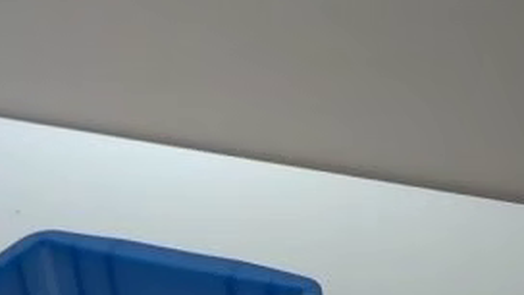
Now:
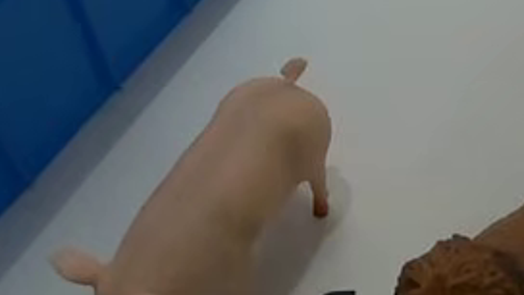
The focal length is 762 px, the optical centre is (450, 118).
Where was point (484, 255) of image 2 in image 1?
out of view
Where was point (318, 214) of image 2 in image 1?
out of view
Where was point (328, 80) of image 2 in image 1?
out of view
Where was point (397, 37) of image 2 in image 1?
out of view
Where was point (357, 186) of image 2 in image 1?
out of view
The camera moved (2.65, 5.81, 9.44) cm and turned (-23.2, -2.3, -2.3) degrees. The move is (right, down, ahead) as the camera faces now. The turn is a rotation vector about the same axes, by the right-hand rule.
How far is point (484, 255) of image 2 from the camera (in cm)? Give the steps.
Match in image 1: out of view, so can't triangulate
Estimated depth ≈ 16.6 cm
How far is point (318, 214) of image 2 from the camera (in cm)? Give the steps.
Match in image 1: out of view, so can't triangulate
Estimated depth ≈ 23.8 cm
